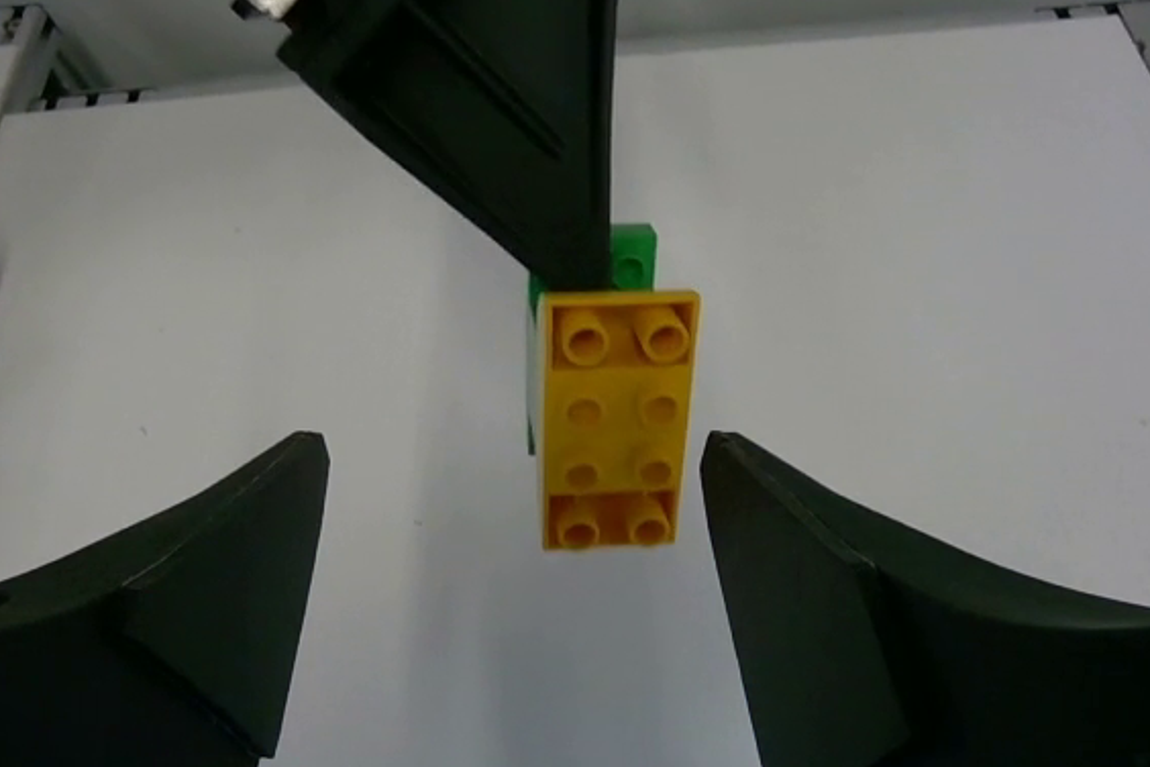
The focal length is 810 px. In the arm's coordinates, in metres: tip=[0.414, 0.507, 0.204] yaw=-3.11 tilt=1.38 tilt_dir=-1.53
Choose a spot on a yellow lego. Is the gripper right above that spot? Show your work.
Yellow lego: pixel (614, 347)
Going straight down, the gripper lands at: (552, 649)
Error right in the picture ≈ 0.021 m
Error up in the picture ≈ 0.023 m
Picture right, in the arm's axes = (cos(yaw), sin(yaw)) = (cos(-3.11), sin(-3.11)) = (-1.000, -0.032)
Picture up, in the arm's axes = (-sin(yaw), cos(yaw)) = (0.032, -1.000)
Move = error right · picture right + error up · picture up = 0.021 · (-1.000, -0.032) + 0.023 · (0.032, -1.000) = (-0.020, -0.024) m
New position = tip + move = (0.414, 0.507) + (-0.020, -0.024) = (0.394, 0.483) m
Length of the move = √((-0.020)² + (-0.024)²) = 0.031 m
Lined up (within 0.02 m)? 0.031 ≥ 0.02, so no
